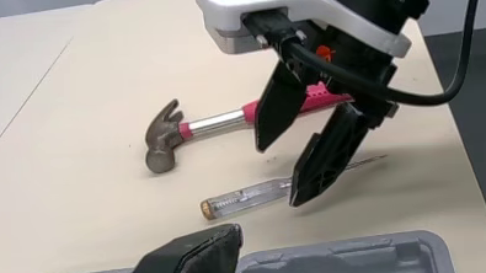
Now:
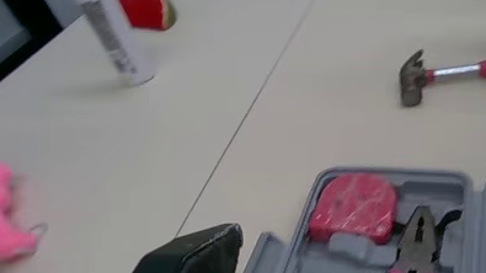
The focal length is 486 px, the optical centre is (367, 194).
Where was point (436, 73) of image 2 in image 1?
[191, 126]
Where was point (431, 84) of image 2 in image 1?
[186, 141]
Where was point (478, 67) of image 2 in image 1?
[241, 112]
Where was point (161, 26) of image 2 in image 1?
out of view
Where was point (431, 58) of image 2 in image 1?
[191, 107]
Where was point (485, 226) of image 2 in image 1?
out of view
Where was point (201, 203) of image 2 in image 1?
out of view
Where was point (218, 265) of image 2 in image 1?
on the gripper
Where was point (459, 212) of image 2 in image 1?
out of view
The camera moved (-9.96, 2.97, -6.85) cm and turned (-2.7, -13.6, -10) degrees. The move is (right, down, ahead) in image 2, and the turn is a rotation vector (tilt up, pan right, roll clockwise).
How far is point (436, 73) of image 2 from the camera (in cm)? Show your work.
Same point in image 1: (191, 126)
Lens distortion: small
With the camera's turn undone = (191, 126) rotated by (2.7, 13.6, 10) degrees = (327, 88)
Disparity in x = 327 − 436 = -109 px
Pixels from centre = 327 − 367 = -40 px
Depth = (focal length × move right − pixels from centre × move ahead) ÷ disparity = (486 × (-9.96) − (-40) × (-6.85)) ÷ (-109) = (-4840.56 − 274) ÷ (-109) = -5114.56 ÷ (-109) = 46.9 cm
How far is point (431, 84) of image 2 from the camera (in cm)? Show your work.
Same point in image 1: (186, 141)
Lens distortion: small
With the camera's turn undone = (186, 141) rotated by (2.7, 13.6, 10) degrees = (321, 102)
Disparity in x = 321 − 431 = -110 px
Pixels from centre = 321 − 367 = -46 px
Depth = (focal length × move right − pixels from centre × move ahead) ÷ disparity = (486 × (-9.96) − (-46) × (-6.85)) ÷ (-110) = (-4840.56 − 315.1) ÷ (-110) = -5155.66 ÷ (-110) = 46.9 cm
